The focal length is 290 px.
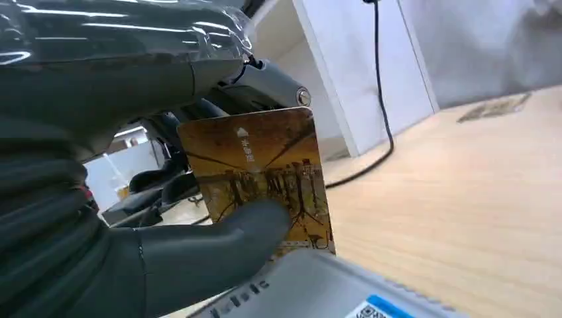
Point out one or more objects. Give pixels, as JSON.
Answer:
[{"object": "card", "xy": [265, 172]}, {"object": "sensor", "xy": [319, 288]}]

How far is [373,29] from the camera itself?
414mm
